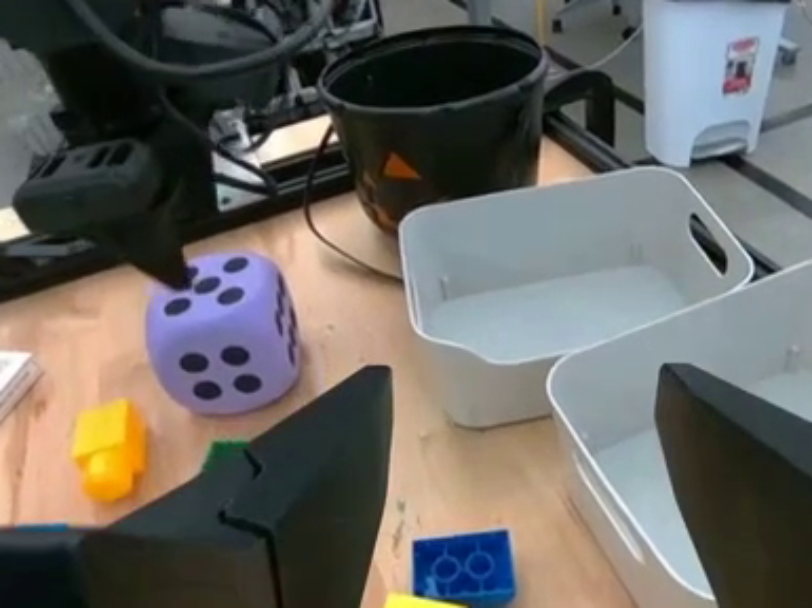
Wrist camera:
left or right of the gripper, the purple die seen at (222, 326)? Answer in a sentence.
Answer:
For alignment with the purple die seen at (222, 326), the direction of travel is left.
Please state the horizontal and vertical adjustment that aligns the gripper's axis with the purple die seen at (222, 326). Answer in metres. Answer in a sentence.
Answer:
The in-plane displacement from the gripper axis to the purple die seen at (222, 326) amounts to 0.149 metres to the left and 0.114 metres down.
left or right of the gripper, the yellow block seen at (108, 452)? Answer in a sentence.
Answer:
For alignment with the yellow block seen at (108, 452), the direction of travel is left.
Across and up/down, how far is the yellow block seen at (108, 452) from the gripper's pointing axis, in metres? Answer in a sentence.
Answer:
The alignment correction needed for the yellow block seen at (108, 452) in the tool frame is 0.214 metres to the left and 0.180 metres down.
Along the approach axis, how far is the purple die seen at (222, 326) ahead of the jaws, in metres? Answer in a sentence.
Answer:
The remaining forward travel before the fingers are even with the purple die seen at (222, 326) is 0.270 metres.
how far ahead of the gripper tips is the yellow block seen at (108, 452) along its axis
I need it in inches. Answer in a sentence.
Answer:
Along the gripper's pointing direction, the yellow block seen at (108, 452) lies ahead of the fingertips by 9.3 inches.
